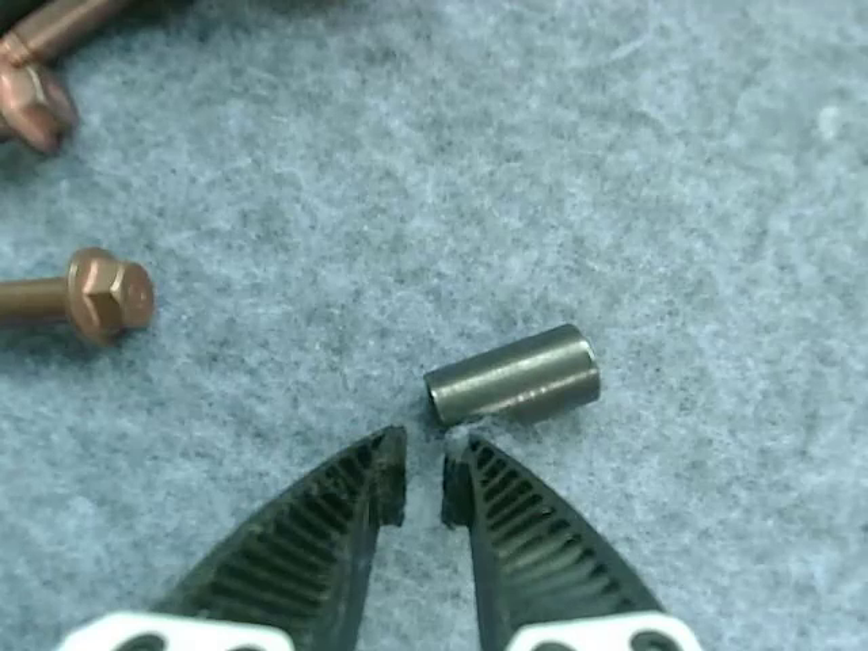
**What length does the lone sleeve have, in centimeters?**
around 3.5 centimetres

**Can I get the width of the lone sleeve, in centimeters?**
around 1.7 centimetres

